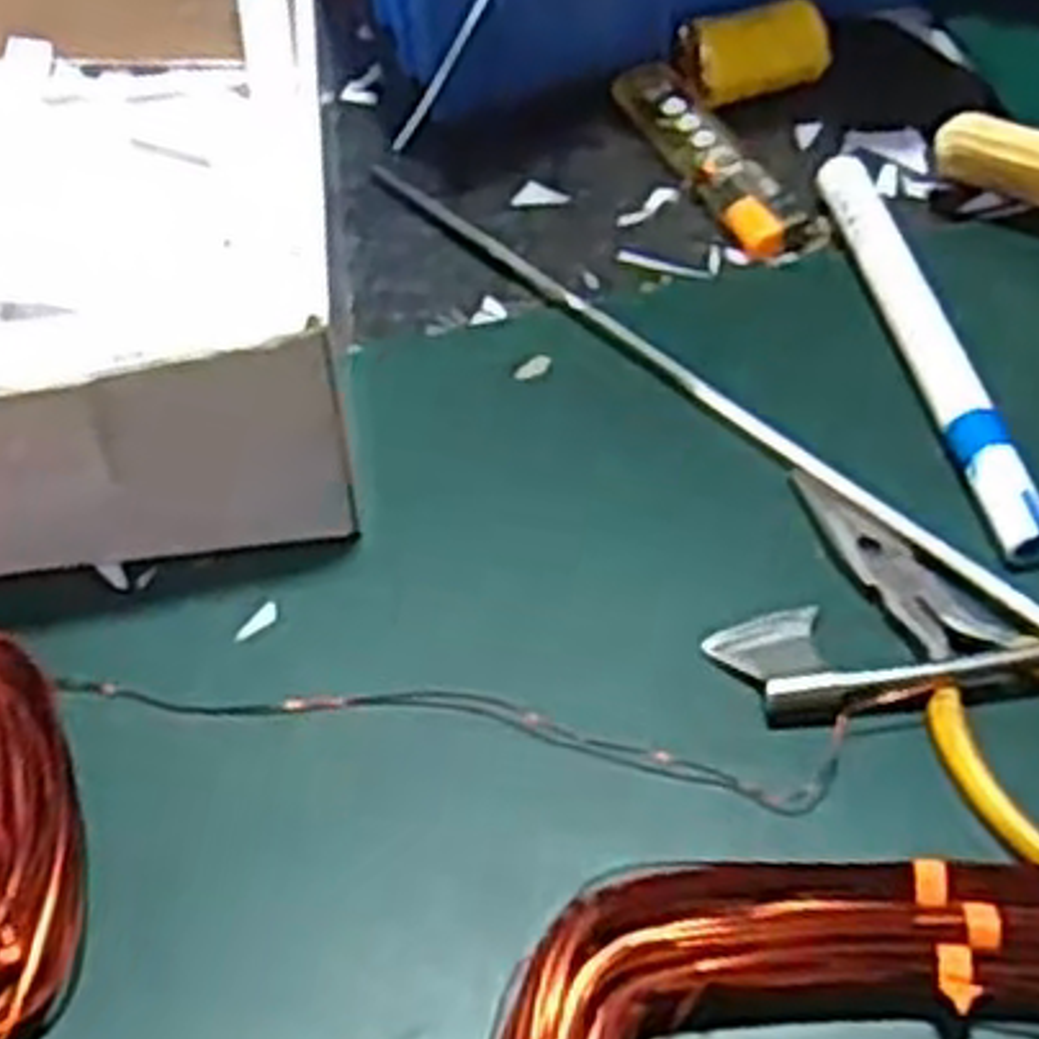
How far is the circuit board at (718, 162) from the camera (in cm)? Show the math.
Endpoints: (622, 73), (796, 254)
Physical span ~ 8.0 cm
Span in pixels = sqrt((796 - 622)**2 + (254 - 73)**2) = 251 px
Focal length ~ 1670 px
Distance from the camera = focal length * physical span / span in pixels = 1670 * 8.0 / 251 = 53.2 cm
